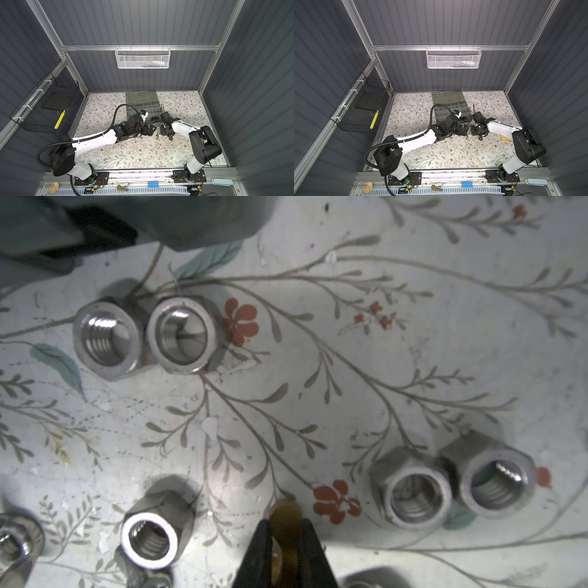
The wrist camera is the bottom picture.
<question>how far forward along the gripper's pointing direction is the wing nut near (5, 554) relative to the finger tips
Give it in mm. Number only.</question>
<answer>7</answer>
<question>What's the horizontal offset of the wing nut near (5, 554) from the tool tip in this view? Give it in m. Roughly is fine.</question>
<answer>left: 0.12</answer>
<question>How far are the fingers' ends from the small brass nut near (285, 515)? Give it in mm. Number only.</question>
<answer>6</answer>
